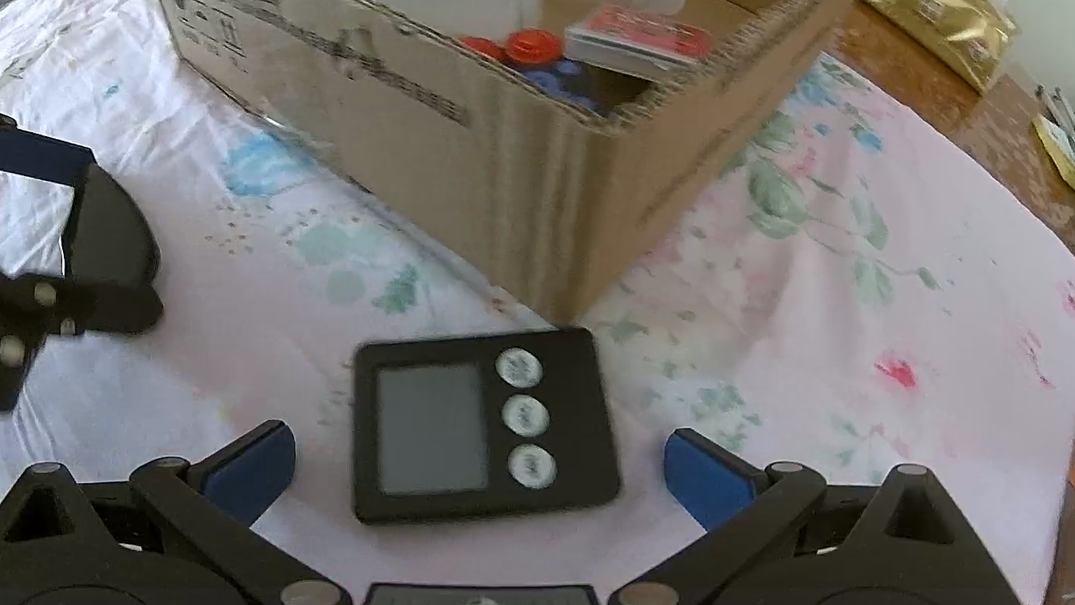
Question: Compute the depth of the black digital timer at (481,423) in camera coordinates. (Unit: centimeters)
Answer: 14.6 cm.

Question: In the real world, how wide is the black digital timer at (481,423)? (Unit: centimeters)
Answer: 6.7 cm.

